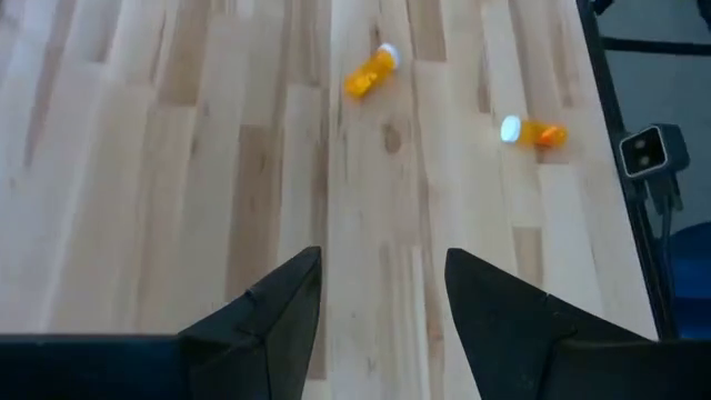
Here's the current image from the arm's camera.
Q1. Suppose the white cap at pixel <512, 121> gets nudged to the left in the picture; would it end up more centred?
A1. yes

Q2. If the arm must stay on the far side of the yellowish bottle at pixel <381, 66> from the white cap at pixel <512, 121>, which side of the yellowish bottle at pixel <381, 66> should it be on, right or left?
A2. left

